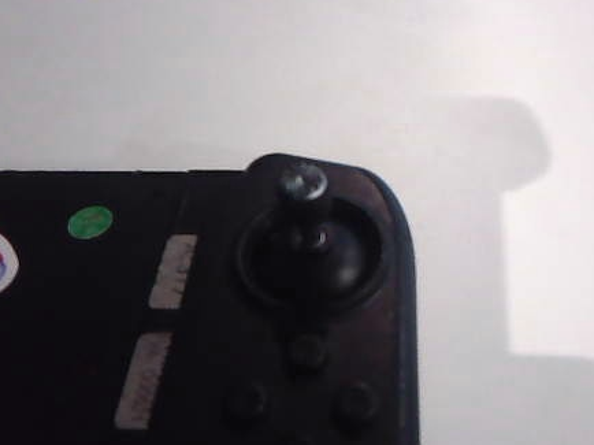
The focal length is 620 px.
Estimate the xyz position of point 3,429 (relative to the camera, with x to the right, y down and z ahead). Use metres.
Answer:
(-0.053, 0.038, 0.118)

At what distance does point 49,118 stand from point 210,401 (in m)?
0.141

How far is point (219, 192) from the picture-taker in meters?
0.150

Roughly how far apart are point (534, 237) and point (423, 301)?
0.036 m

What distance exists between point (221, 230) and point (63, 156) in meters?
0.094

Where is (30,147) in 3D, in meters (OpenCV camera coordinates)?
(-0.083, -0.023, 0.204)

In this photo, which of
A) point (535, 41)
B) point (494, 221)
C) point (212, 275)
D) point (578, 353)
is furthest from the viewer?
point (535, 41)

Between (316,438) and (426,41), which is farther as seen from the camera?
(426,41)

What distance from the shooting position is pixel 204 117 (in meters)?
0.204

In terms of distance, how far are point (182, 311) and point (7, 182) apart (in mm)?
70

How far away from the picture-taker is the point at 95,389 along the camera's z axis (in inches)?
4.71

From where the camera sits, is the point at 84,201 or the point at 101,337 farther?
the point at 84,201

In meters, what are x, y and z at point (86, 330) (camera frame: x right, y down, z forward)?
(-0.042, 0.022, 0.129)

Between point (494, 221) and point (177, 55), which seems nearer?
point (494, 221)

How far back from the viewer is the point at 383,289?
11.3cm

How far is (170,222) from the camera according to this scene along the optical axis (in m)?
0.146

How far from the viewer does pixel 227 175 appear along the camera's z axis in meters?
0.153

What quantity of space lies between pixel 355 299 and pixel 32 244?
0.078 metres

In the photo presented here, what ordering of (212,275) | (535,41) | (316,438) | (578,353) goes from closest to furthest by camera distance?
(316,438)
(212,275)
(578,353)
(535,41)

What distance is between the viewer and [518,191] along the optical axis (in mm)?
173

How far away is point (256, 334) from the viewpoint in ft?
0.360

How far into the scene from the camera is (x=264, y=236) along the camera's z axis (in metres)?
0.121
